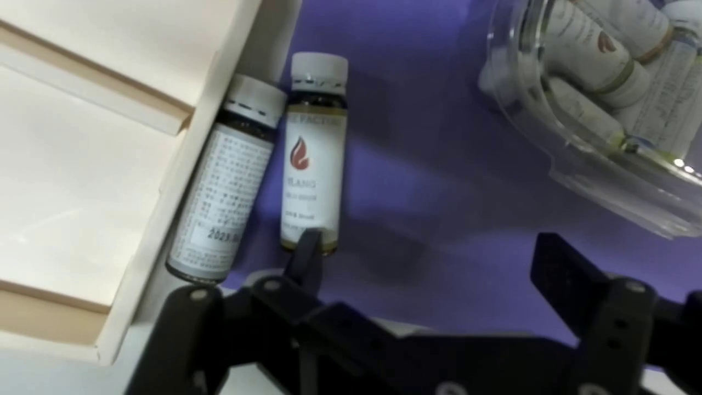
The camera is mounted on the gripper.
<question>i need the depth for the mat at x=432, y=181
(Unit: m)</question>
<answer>The mat at x=432, y=181 sits about 0.199 metres away.</answer>
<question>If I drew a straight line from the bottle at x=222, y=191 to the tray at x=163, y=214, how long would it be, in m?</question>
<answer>approx 0.022 metres</answer>
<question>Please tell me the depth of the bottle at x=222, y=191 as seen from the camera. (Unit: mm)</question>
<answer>Approximately 148 millimetres.</answer>
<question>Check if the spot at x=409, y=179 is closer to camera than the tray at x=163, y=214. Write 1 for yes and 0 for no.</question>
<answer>0</answer>
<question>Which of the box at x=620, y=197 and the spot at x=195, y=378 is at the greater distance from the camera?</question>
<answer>The box at x=620, y=197 is the farther one.</answer>
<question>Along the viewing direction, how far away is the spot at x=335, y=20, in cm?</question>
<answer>Depth: 16.9 centimetres.</answer>
